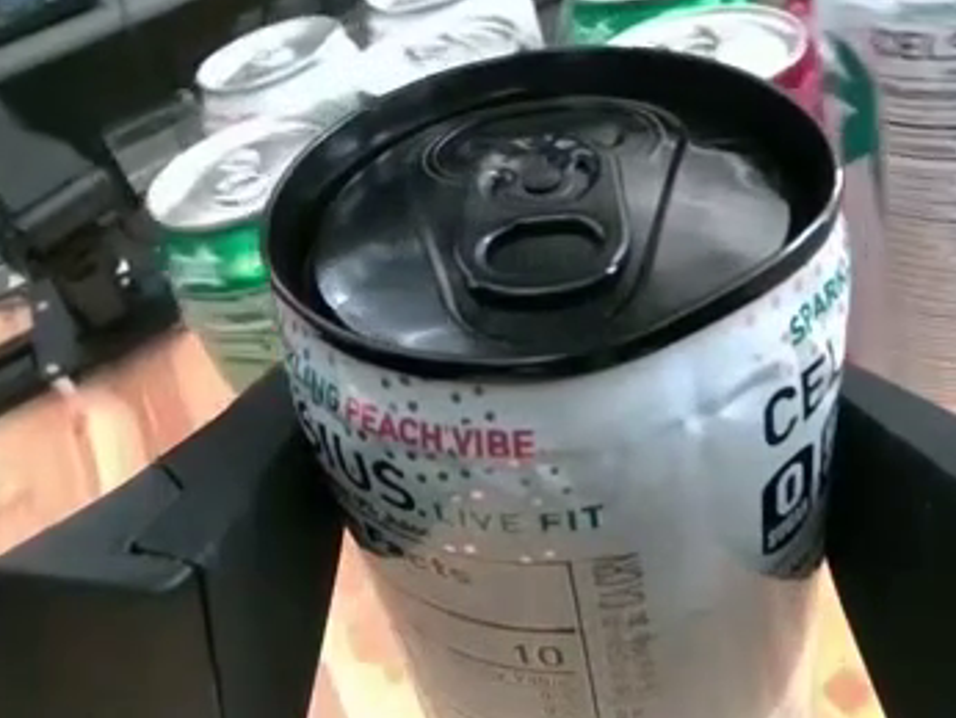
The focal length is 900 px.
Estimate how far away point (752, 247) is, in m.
0.079
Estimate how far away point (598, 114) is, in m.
0.099
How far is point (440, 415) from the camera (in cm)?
7.2
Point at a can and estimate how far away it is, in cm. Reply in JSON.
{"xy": [562, 385], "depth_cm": 7.0}
